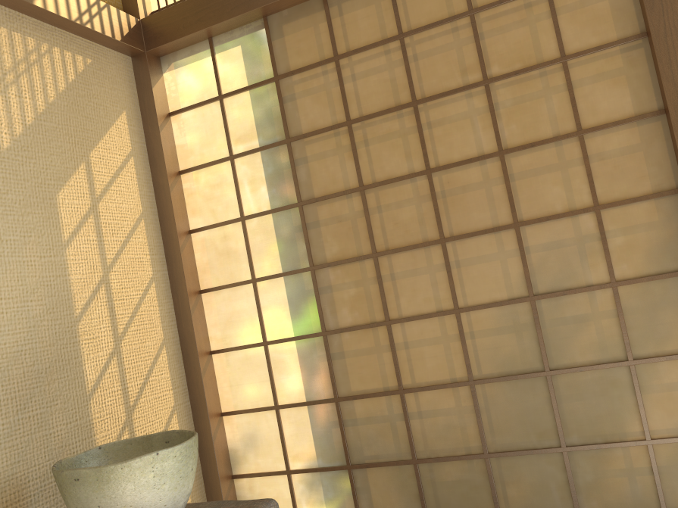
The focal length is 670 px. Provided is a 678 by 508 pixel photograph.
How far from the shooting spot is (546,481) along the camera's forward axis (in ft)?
7.35

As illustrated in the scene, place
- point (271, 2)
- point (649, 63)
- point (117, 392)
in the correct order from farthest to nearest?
point (271, 2), point (117, 392), point (649, 63)

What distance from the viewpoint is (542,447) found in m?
2.25

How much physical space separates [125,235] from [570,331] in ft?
5.26

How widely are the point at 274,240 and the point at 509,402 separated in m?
1.04

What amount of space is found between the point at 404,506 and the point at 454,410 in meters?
0.40

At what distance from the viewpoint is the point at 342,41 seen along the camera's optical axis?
2.49 m

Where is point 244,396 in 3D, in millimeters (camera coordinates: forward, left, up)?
(2659, 375, -564)

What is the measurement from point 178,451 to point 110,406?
0.74 m

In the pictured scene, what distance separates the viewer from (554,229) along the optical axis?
2.22m

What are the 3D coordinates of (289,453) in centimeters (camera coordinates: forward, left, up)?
(259, 19, -77)

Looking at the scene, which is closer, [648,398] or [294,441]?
[648,398]

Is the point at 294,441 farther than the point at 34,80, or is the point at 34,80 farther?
the point at 294,441

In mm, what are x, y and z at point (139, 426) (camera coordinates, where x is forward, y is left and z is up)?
(2349, 700, -606)

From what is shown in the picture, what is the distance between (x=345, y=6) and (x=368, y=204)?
0.74 metres

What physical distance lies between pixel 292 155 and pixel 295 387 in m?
0.89

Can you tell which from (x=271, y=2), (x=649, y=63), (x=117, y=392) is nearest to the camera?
(x=649, y=63)

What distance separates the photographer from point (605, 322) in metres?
2.17

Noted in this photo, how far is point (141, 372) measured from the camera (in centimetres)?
241

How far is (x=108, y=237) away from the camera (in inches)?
94.2

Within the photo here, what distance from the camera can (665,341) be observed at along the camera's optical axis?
2.11 metres

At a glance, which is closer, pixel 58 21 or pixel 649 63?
pixel 649 63

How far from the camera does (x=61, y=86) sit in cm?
232
